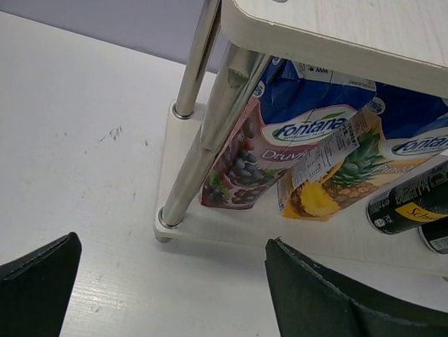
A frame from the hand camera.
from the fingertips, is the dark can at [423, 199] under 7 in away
nope
